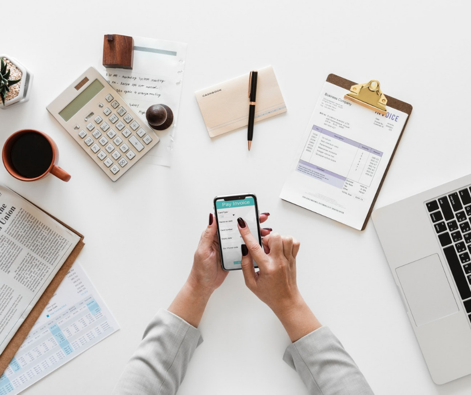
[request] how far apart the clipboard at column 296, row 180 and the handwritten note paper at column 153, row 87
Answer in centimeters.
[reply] The straight-line distance between the clipboard at column 296, row 180 and the handwritten note paper at column 153, row 87 is 30.5 centimeters.
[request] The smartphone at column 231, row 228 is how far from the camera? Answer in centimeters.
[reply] The distance from the camera to the smartphone at column 231, row 228 is 82.4 centimeters.
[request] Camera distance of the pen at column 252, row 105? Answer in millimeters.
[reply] Along the camera's viewing axis, the pen at column 252, row 105 is 869 millimeters out.
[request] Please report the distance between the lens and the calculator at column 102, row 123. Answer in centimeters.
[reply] From where the picture was taken, the calculator at column 102, row 123 is about 87.3 centimeters away.
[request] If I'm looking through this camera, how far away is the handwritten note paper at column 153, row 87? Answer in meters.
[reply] The range from the camera to the handwritten note paper at column 153, row 87 is 0.880 meters.
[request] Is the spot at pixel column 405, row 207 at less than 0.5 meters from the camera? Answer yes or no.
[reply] No
